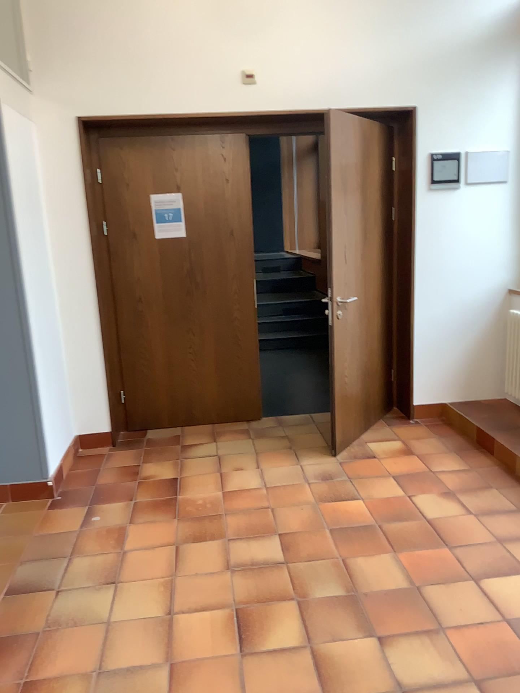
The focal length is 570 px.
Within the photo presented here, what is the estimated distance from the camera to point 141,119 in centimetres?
366

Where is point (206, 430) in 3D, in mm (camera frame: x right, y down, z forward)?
(-393, 678, 4250)

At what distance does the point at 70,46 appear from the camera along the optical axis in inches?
139

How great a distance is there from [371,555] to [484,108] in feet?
10.0

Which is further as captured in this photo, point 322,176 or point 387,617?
point 322,176

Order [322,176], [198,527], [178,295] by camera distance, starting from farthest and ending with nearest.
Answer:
[178,295], [322,176], [198,527]

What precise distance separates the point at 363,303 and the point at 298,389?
85 cm

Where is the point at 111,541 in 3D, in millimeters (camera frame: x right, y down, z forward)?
(-719, 986, 2791)

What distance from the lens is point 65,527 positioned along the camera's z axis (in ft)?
9.61

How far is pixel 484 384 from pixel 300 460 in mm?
1614

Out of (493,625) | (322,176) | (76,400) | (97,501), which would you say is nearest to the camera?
(493,625)

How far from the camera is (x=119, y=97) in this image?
142 inches

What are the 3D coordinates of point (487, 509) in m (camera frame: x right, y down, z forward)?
(1.17, 0.87, 2.94)

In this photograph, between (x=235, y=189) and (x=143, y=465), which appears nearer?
(x=143, y=465)

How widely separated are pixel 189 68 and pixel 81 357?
6.60 feet

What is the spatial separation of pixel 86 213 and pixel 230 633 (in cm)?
267

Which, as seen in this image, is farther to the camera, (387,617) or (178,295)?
(178,295)

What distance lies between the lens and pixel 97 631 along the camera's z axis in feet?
7.18

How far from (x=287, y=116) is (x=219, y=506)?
2503 mm

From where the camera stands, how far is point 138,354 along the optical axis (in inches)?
166

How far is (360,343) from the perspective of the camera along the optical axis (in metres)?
3.97

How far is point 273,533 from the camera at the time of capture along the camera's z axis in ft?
9.21

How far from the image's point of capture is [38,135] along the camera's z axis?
3.61 metres
